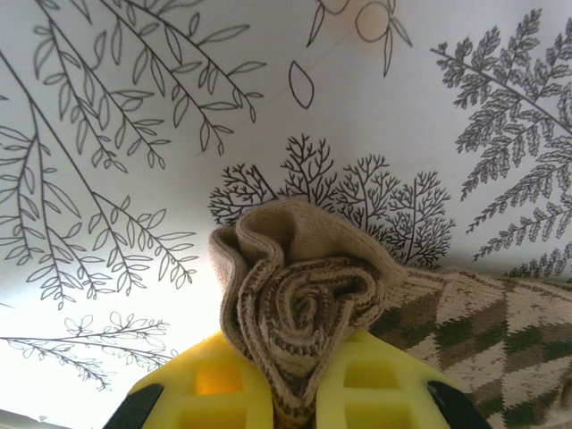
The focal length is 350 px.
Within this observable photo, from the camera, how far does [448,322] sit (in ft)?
0.353

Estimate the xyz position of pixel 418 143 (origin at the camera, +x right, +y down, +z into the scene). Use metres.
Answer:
(0.030, -0.017, 0.081)

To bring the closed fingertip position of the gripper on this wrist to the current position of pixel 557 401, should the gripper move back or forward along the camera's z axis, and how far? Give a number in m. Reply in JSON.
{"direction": "forward", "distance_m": 0.038}

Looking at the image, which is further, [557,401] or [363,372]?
[557,401]

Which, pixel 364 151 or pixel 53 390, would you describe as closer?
pixel 364 151

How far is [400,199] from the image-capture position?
0.293 feet

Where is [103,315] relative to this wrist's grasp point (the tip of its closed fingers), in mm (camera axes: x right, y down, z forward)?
(-53, -7, 1)

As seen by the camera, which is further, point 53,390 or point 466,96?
point 53,390

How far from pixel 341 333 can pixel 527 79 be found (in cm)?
7.0

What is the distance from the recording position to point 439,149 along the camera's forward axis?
8.3cm

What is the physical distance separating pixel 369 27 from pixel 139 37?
4.2 cm

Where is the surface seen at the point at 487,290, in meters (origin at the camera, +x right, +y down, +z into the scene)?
(0.060, 0.023, 0.105)

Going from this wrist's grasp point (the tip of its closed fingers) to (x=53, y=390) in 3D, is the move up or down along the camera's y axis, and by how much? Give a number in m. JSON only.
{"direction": "down", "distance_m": 0.021}

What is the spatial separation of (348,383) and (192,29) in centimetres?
7.1

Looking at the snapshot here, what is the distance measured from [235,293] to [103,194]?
0.036 meters

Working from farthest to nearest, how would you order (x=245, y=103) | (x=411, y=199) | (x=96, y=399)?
(x=96, y=399) > (x=411, y=199) > (x=245, y=103)

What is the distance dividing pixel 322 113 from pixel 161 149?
0.113ft

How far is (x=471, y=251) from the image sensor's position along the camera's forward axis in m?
0.104

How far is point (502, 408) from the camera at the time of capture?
5.16 inches

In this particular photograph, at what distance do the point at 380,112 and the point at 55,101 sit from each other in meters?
0.064

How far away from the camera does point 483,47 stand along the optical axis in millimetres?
71

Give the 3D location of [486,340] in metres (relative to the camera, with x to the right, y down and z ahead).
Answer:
(0.065, 0.042, 0.114)

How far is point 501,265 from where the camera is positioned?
0.362 feet

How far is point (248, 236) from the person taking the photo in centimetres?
7.9

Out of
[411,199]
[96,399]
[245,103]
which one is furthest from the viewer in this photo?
[96,399]

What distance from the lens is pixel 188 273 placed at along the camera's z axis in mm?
91

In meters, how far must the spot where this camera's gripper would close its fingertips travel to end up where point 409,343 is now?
0.040
